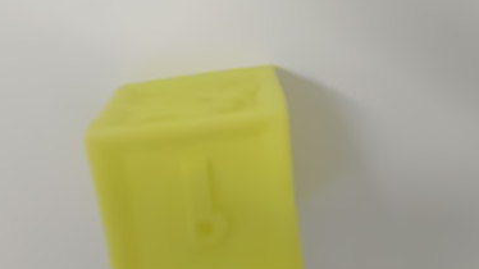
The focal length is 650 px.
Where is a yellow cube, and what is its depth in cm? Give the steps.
Position in the image: (188, 151)
Opposite edges: (99, 197), (290, 177)
Span in the image = √((290 − 99)² + (197 − 177)²) = 192 px
Real span ≈ 5.1 cm
Distance from the camera = focal length × real span ÷ span in the image = 650 × 5.1 ÷ 192 = 17.3 cm
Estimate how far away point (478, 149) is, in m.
0.224
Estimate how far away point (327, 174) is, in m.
0.226
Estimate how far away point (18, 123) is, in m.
0.220
